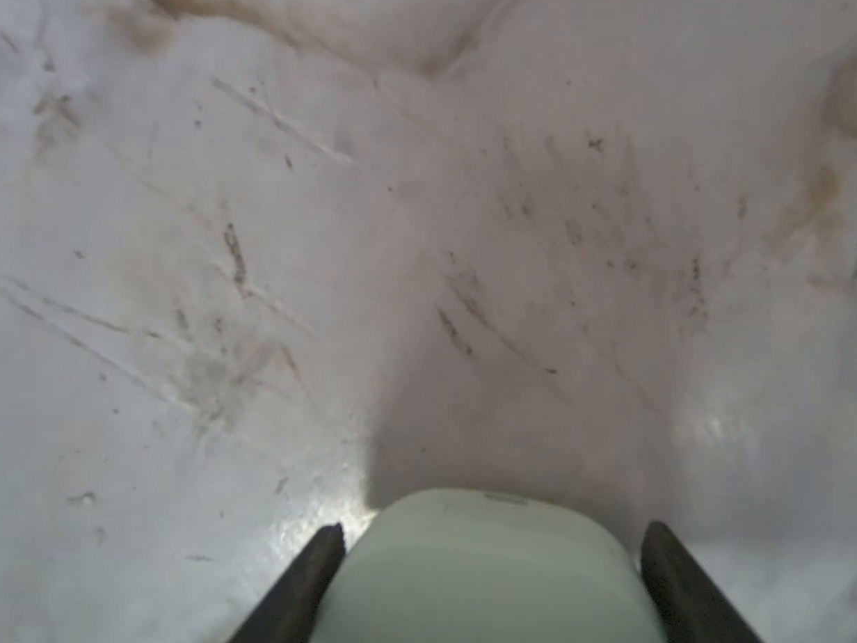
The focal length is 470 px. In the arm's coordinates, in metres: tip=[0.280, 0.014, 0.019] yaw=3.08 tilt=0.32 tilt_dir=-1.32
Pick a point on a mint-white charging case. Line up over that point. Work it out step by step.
Mint-white charging case: at (487, 600)
Spot straight below the gripper: (497, 550)
Offset right in the picture ≈ 0.001 m
Offset up in the picture ≈ 0.010 m, ignoring height (the point only appears below the landing spot because of the viewpoint)
Picture right, in the arm's axes = (cos(yaw), sin(yaw)) = (cos(3.08), sin(3.08)) = (-0.998, 0.062)
Picture up, in the arm's axes = (-sin(yaw), cos(yaw)) = (-0.062, -0.998)
Move = offset right · picture right + offset up · picture up = 0.001 · (-0.998, 0.062) + 0.010 · (-0.062, -0.998) = (-0.002, -0.010) m
Target = tip + move = (0.280, 0.014) + (-0.002, -0.010) = (0.278, 0.004) m
Distance to move = √((-0.002)² + (-0.010)²) = 0.010 m
Lined up before moving (within 0.02 m)? 0.010 < 0.02, so yes
